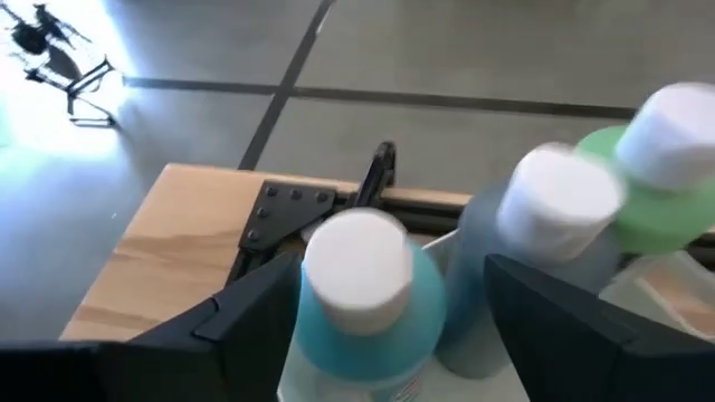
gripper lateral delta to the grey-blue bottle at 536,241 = 3.8 centimetres to the right
